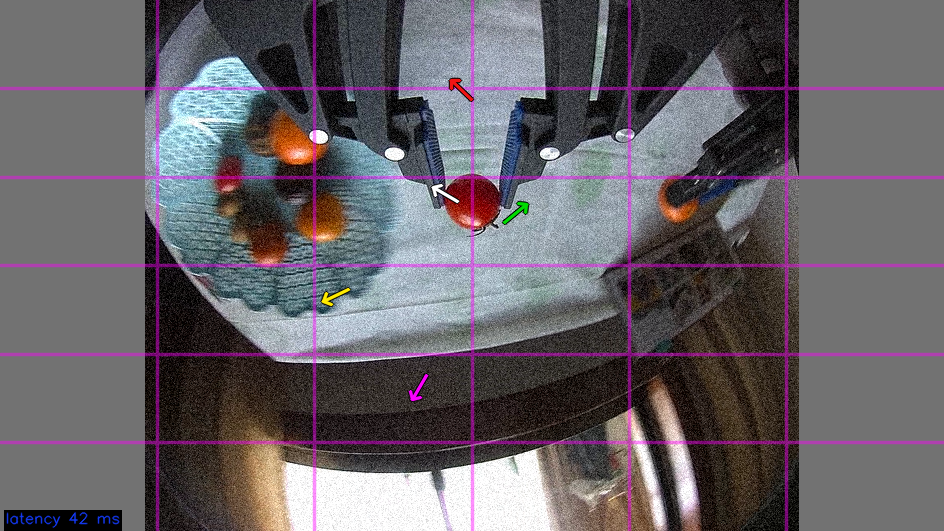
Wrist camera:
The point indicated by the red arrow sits one hundred thirty-five millimetres from the camera.
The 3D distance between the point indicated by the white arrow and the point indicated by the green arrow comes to one hundred forty-six millimetres.
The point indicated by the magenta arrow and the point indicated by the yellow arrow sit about five hundred three millimetres from each other.
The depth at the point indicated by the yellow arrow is one hundred ninety-one millimetres.
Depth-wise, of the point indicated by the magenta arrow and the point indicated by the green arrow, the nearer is the point indicated by the green arrow.
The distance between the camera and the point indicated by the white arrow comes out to ninety-nine millimetres.
